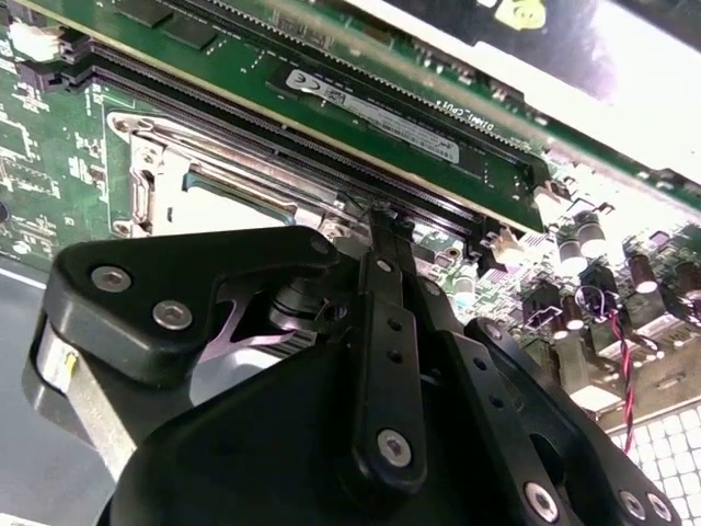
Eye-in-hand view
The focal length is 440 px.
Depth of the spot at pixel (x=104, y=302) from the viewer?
68 mm.
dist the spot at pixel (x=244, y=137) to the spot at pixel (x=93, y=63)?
48 mm.
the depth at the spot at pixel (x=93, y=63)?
127 mm.
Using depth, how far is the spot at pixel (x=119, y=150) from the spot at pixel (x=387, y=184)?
98 mm.
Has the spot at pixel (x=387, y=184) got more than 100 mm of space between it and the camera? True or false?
True.
